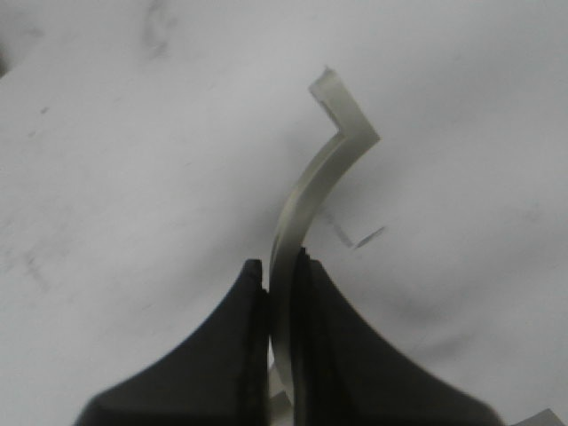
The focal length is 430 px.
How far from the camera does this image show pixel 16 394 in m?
0.23

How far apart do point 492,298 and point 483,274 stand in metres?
0.01

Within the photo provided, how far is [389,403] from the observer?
6.0 centimetres

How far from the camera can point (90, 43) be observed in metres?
0.22

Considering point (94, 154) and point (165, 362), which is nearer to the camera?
point (165, 362)

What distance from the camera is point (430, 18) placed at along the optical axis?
215mm

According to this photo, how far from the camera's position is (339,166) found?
0.13 m

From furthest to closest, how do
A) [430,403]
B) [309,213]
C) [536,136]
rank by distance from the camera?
[536,136] → [309,213] → [430,403]

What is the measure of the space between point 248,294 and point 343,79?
145 mm

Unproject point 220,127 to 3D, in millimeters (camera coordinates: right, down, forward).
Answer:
(-33, -34, 222)

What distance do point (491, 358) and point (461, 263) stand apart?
5.0 cm

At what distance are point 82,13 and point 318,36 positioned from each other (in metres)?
0.12

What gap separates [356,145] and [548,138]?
0.13 metres

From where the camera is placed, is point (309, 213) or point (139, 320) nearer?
point (309, 213)

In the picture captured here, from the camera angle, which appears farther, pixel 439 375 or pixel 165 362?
pixel 439 375

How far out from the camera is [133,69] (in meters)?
0.22

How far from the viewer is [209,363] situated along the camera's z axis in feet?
0.23

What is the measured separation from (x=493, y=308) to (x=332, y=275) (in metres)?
0.08

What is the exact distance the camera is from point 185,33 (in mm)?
222

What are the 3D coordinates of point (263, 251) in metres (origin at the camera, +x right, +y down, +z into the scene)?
(-0.011, 0.030, 0.222)

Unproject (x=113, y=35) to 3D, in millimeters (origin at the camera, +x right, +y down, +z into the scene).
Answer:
(-88, -80, 224)

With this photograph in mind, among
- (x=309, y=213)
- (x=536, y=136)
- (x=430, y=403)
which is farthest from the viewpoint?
(x=536, y=136)

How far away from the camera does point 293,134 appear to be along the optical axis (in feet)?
0.72
